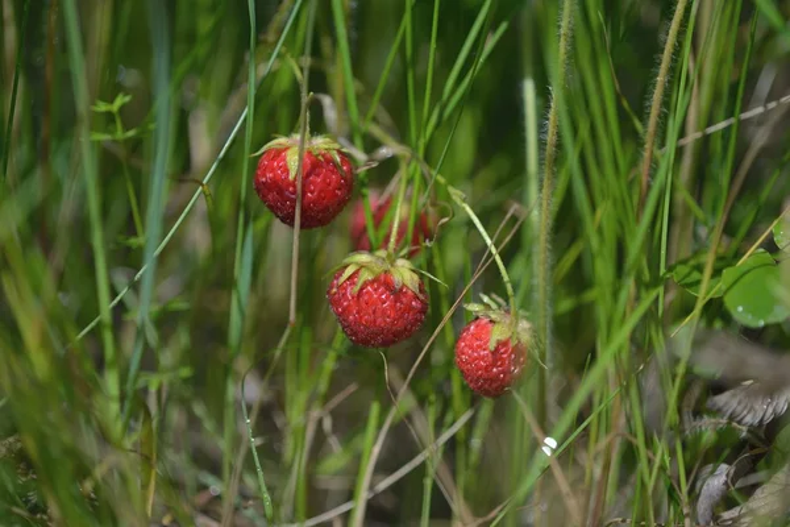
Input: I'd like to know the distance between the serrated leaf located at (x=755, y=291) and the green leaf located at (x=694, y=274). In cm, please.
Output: 1.3 cm
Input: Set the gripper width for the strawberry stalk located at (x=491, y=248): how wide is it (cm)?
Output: 0.1 cm
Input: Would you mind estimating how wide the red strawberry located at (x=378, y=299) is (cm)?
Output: 1.3 cm
